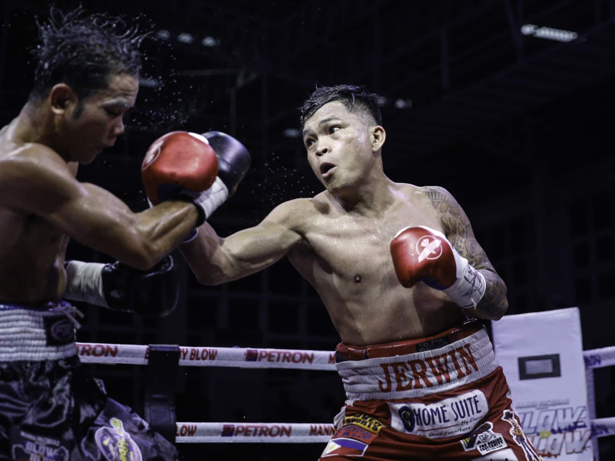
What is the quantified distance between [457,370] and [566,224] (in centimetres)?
832

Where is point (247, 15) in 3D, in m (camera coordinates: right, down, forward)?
(-0.71, -2.54, 9.04)

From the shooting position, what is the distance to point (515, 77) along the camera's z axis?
8628mm

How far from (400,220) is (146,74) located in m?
3.30

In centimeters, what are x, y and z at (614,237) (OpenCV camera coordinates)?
(379, 9, 956)

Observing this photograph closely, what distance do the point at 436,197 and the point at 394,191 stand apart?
0.49 ft

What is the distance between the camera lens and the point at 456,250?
252cm

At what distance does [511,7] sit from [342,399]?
4437 millimetres

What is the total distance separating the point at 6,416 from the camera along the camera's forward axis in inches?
64.7

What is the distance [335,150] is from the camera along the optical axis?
2595mm

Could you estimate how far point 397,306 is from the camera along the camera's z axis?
8.04ft

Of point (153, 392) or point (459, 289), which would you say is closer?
point (459, 289)

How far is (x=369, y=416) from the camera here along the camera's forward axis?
2399 millimetres

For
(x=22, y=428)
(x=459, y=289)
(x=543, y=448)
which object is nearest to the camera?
(x=22, y=428)

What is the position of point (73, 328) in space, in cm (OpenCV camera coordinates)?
(-56, 24, 183)

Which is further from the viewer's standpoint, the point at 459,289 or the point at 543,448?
the point at 543,448

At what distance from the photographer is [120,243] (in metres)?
1.74

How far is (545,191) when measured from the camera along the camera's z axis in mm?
10265

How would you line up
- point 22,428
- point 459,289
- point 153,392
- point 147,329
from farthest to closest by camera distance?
point 147,329 → point 153,392 → point 459,289 → point 22,428

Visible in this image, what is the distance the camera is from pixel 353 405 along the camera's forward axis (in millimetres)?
2479

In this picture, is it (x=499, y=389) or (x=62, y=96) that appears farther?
(x=499, y=389)

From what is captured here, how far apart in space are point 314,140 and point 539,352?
1.58 meters

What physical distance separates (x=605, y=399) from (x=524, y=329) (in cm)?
354
